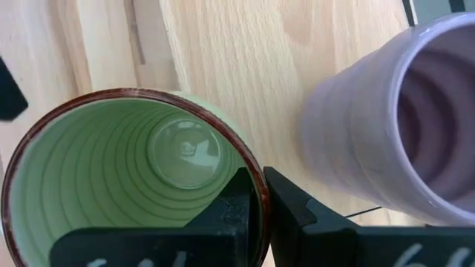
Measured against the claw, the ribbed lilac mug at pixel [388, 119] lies right.
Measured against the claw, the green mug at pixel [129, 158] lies left.
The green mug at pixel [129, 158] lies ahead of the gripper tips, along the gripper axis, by 0.032 m.
